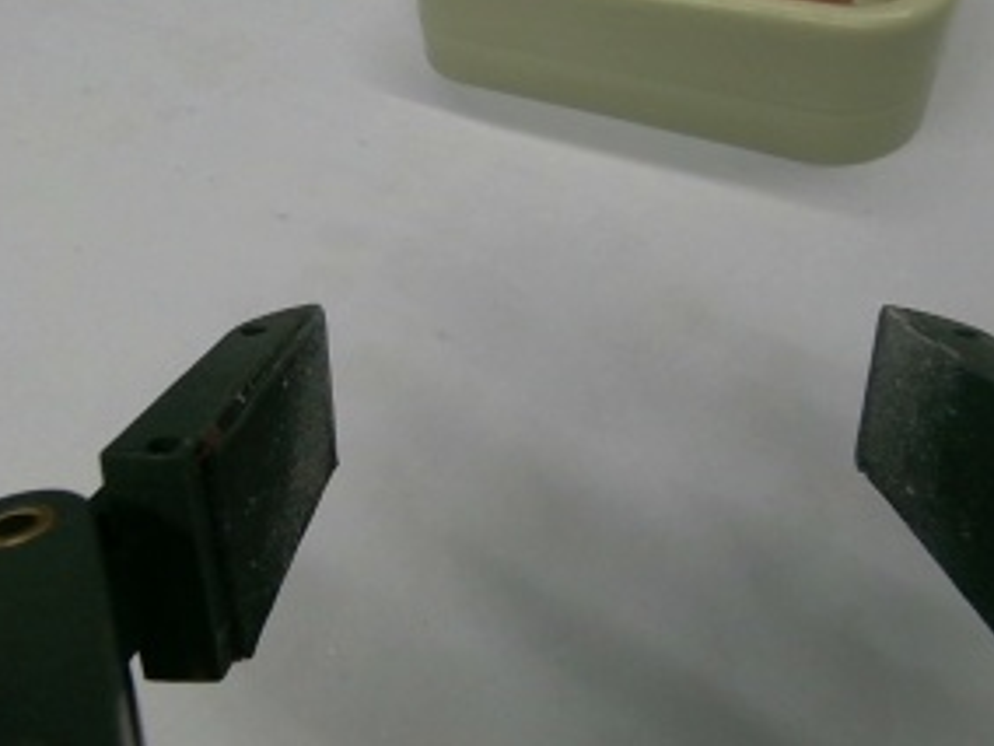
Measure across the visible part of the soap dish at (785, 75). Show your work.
Actual span ≈ 11.4 cm
Edge pixels: (425, 35), (943, 35)
Span in pixels = 943 - 425 = 518 px
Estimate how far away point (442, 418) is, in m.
0.141
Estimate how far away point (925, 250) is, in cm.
14.8
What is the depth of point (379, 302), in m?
0.158
